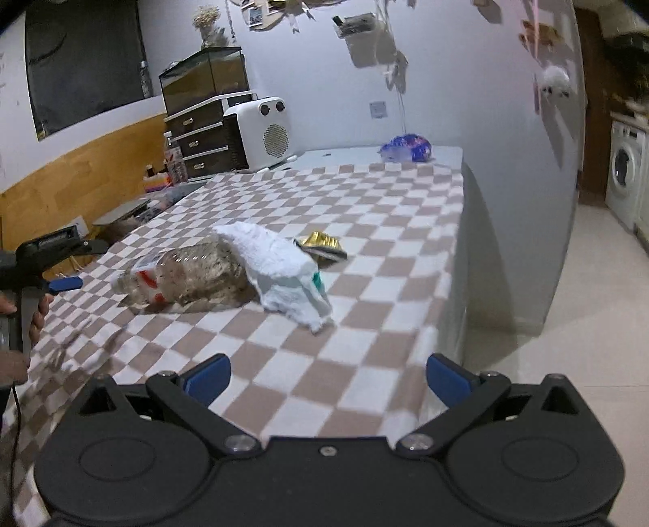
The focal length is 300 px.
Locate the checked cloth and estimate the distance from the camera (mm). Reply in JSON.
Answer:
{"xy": [365, 227], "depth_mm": 436}

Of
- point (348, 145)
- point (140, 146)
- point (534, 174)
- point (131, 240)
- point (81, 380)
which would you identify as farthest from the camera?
point (140, 146)

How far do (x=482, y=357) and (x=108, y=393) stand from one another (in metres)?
1.237

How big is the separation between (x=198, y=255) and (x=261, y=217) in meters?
0.242

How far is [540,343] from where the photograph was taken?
1046 millimetres

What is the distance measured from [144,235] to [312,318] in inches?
22.25

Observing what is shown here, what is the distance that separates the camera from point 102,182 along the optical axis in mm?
974

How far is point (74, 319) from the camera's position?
1.243ft

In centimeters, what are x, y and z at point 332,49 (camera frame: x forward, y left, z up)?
(79.7, -0.5, 78.1)

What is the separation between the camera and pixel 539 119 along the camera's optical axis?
0.657 m

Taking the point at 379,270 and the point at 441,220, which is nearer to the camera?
the point at 379,270

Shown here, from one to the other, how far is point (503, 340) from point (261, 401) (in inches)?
47.07

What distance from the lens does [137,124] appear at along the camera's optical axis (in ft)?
3.489

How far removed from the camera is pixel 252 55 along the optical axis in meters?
0.903

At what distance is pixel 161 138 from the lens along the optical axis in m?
1.198

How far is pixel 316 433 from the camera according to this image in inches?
7.57

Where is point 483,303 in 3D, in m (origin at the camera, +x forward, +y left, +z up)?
(1.128, -0.623, -0.090)

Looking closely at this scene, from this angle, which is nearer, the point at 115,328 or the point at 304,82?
the point at 115,328
